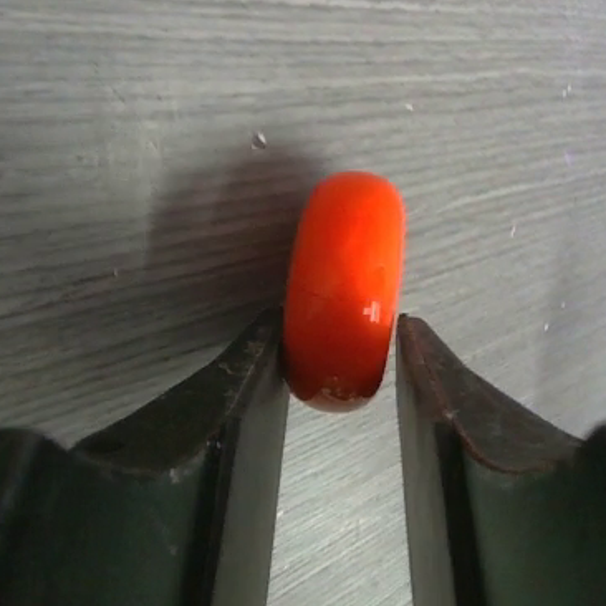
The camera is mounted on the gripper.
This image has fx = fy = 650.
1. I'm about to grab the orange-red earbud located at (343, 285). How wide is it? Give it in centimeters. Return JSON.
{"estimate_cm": 2}
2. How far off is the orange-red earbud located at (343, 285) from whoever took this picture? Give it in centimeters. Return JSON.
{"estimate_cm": 12}
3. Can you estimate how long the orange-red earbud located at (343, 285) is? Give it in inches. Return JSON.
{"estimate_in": 2}
